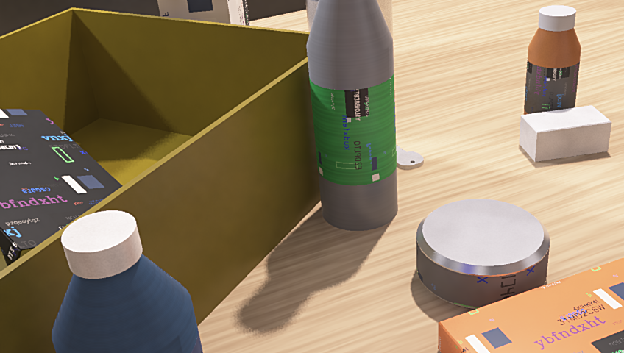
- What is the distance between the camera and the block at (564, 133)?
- 59.9 cm
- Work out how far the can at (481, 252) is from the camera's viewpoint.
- 44.9 cm
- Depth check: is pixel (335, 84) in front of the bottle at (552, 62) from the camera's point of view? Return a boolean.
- True
